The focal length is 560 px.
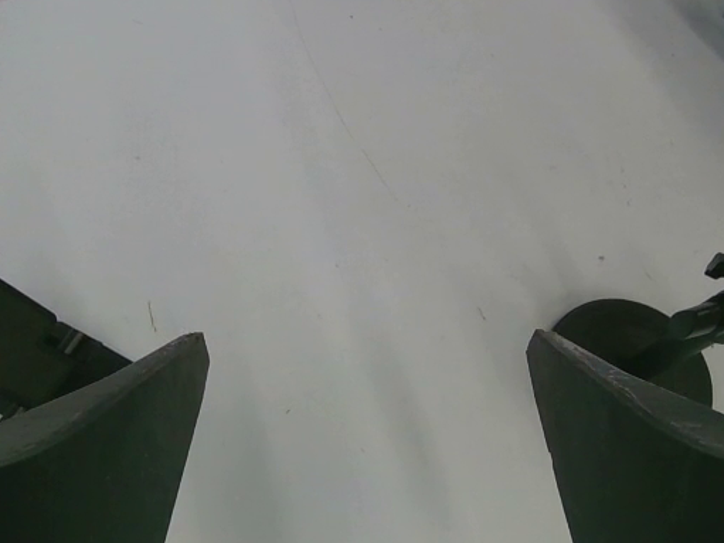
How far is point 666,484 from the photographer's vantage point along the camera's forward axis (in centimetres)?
7.9

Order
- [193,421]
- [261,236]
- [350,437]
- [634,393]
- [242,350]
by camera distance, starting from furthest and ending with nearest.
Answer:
[261,236] > [242,350] > [350,437] > [193,421] > [634,393]

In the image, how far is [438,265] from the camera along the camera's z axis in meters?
0.416

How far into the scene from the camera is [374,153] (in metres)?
0.461

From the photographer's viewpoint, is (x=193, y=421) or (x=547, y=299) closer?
(x=193, y=421)

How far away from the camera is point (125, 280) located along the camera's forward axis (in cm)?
41.8

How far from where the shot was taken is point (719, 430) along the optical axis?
79 millimetres

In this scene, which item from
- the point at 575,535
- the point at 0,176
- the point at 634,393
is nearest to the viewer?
the point at 634,393

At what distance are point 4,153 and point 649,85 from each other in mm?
564

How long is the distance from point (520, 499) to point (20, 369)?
0.311 meters

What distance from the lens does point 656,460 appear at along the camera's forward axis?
0.081 meters

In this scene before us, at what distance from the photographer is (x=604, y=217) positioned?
1.405 feet

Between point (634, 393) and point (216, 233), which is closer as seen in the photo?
point (634, 393)

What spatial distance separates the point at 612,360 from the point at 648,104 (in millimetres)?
247

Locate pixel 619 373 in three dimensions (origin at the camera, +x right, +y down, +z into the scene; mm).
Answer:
(52, 21, 110)

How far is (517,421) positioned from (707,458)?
0.312m

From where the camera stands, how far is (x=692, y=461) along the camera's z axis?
72mm

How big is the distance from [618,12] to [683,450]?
0.563 m

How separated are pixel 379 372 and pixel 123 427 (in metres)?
0.289

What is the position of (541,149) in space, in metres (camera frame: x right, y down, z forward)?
(0.151, -0.102, 0.458)

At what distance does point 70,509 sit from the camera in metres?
0.085

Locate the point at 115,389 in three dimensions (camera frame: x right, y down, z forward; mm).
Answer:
(-46, 22, 104)

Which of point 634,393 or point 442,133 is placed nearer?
point 634,393
